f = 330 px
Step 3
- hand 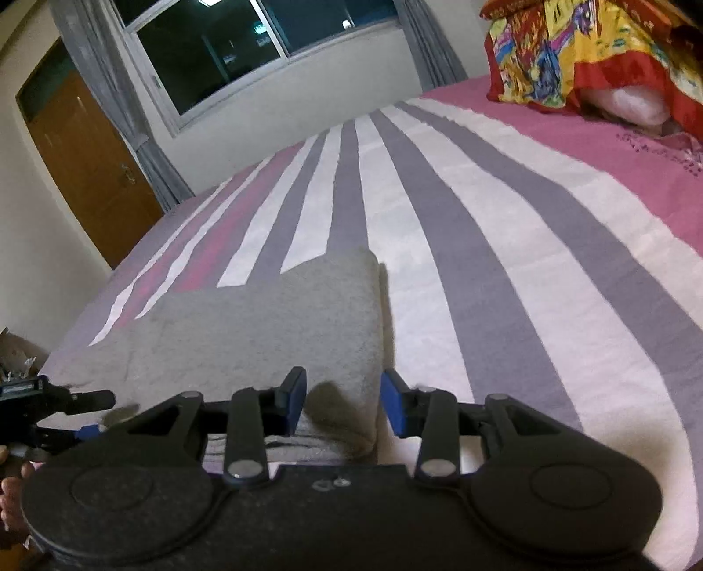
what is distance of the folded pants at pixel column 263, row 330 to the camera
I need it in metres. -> 0.2 meters
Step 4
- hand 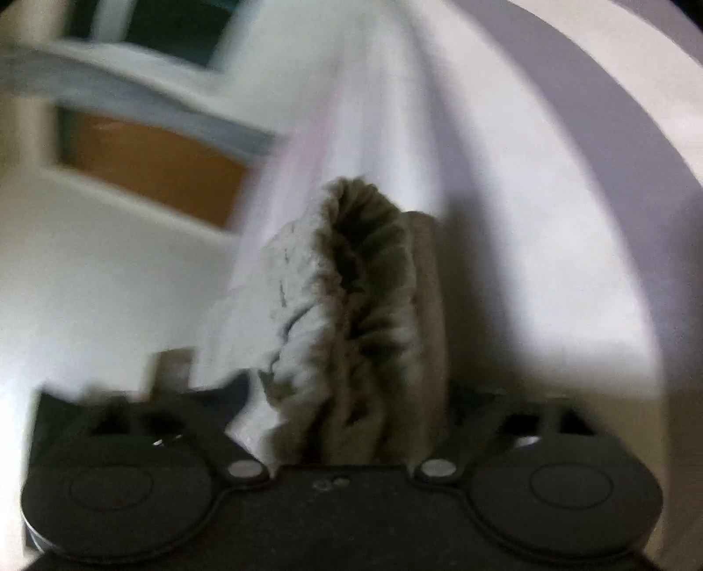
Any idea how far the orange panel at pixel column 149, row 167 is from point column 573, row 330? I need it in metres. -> 2.3 meters
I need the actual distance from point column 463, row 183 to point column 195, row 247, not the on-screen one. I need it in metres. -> 2.4 meters
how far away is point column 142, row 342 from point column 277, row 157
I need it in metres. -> 1.6 meters
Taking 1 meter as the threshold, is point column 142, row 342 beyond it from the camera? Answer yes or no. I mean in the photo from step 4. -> yes
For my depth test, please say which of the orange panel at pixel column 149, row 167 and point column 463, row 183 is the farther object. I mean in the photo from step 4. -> the orange panel at pixel column 149, row 167
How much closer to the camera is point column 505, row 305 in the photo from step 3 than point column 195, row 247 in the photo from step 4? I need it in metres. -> 2.0 meters
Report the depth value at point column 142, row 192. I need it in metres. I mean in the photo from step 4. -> 1.9 meters
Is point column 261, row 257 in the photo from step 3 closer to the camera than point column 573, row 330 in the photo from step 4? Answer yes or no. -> no
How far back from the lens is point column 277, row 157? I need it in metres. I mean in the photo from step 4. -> 0.9 meters
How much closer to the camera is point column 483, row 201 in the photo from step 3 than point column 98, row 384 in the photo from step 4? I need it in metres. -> 1.3 meters
